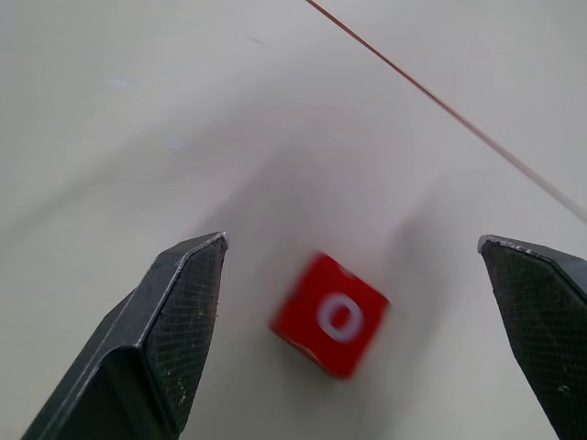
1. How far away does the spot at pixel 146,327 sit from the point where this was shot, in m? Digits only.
0.059
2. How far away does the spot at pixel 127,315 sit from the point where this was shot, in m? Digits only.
0.062
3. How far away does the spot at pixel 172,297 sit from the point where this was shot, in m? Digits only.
0.066
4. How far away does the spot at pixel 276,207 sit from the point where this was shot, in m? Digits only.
0.136
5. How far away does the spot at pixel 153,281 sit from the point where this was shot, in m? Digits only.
0.068
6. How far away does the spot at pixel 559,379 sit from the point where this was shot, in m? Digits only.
0.068
